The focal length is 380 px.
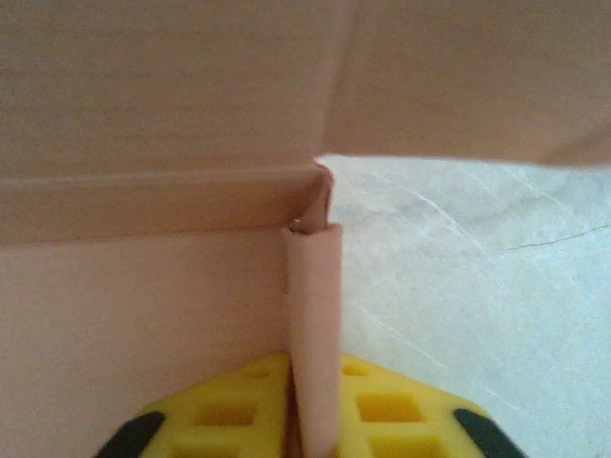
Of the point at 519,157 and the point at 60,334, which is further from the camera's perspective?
the point at 519,157

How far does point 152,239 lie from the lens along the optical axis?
9.2 cm

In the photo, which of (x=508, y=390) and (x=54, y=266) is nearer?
(x=54, y=266)

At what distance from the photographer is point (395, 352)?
0.333 feet

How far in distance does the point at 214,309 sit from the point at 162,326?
13 mm

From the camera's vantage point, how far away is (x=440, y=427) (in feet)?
0.192

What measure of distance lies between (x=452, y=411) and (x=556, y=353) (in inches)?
2.87

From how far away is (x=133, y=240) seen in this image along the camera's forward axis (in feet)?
0.299

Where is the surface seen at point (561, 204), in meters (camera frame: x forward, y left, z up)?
(0.112, -0.078, 0.008)

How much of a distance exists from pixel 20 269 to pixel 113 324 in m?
0.024

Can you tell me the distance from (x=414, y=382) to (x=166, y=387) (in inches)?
2.34

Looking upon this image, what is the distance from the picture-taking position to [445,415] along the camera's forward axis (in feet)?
0.202

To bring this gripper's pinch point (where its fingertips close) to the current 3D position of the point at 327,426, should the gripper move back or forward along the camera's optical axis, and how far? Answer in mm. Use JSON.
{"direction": "back", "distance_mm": 32}

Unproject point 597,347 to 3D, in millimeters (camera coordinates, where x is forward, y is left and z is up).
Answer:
(116, -93, -37)

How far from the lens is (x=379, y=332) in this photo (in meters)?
0.100

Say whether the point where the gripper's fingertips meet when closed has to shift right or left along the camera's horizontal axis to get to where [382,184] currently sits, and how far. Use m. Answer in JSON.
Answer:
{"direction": "right", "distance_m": 0.020}

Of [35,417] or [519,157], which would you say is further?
[519,157]

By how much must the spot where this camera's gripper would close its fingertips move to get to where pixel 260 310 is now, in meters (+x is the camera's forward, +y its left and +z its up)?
(0.004, 0.012, 0.014)

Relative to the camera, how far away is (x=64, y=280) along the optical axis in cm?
8.8

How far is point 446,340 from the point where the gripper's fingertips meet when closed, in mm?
41

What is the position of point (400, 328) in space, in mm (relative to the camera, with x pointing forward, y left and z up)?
(102, -27, -27)

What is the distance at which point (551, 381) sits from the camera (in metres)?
0.113

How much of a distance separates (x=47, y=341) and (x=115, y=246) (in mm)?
27

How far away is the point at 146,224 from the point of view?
8.9cm

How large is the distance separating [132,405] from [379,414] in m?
0.060
